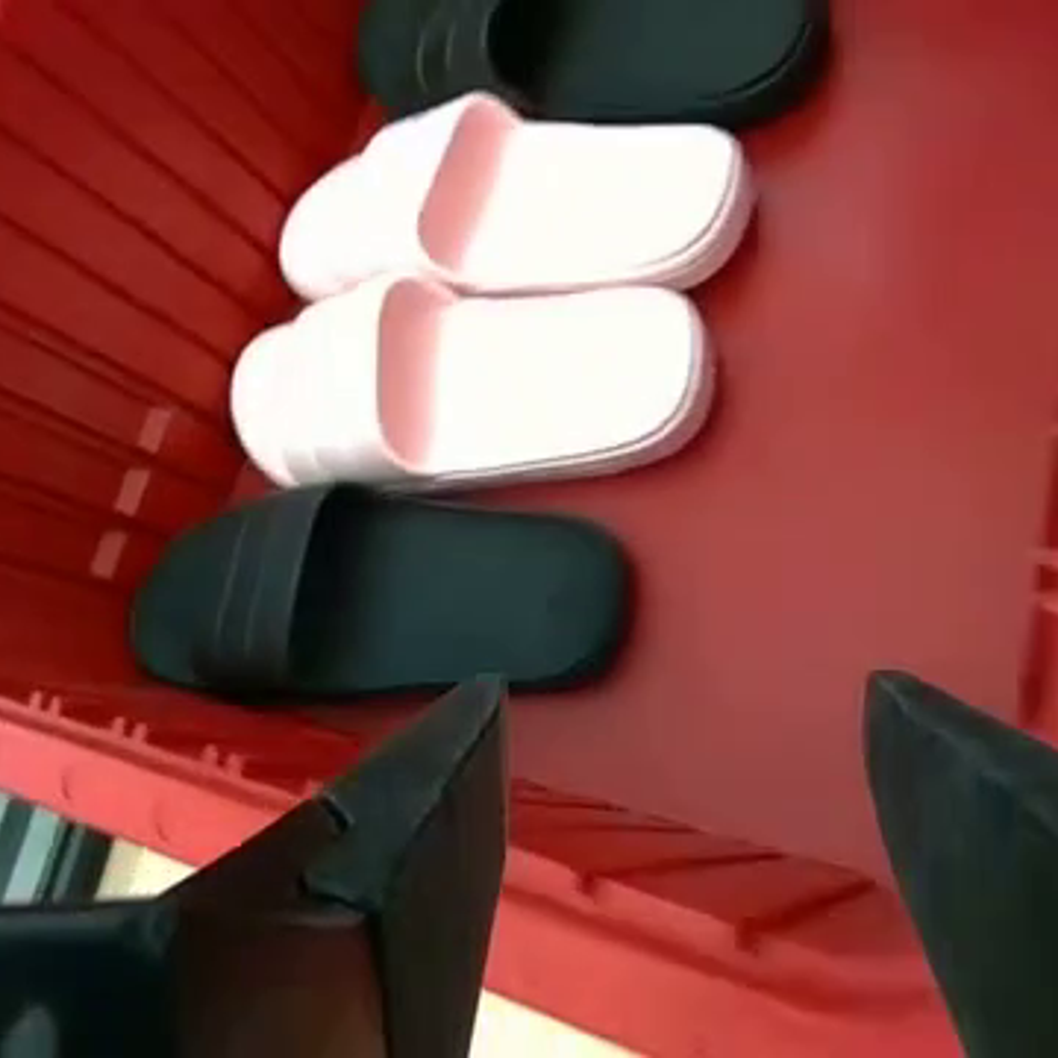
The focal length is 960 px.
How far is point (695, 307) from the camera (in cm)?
43.0
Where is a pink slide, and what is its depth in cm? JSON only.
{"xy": [498, 204], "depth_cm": 45.2}
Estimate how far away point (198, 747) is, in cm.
24.1
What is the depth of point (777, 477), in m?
0.392
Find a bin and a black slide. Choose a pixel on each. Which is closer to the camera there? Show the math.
Bin: at (930, 509), depth ~ 36.4 cm
Black slide: at (342, 592), depth ~ 41.4 cm
Compare the depths: 36.4 < 41.4
Answer: bin
